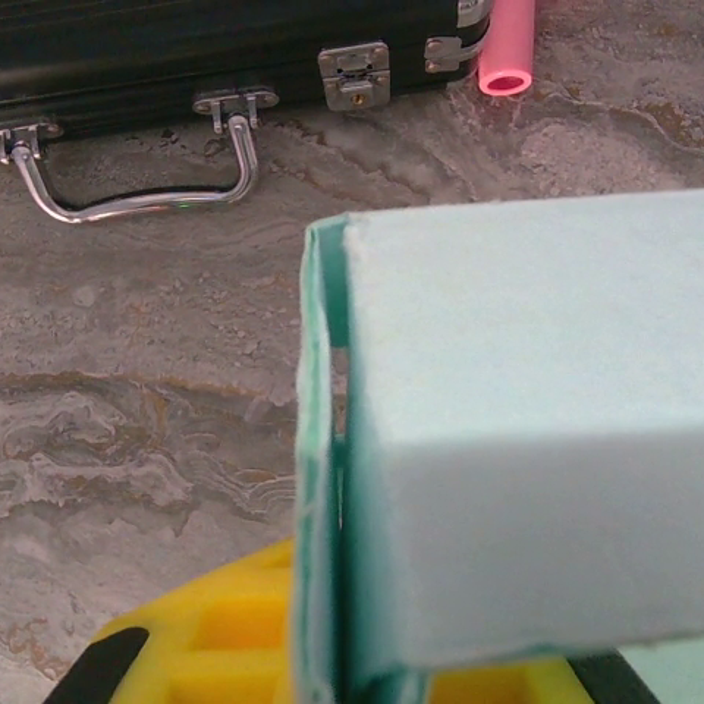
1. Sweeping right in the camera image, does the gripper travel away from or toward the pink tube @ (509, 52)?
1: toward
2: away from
1: toward
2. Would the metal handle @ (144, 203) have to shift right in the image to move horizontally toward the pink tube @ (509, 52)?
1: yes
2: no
1: yes
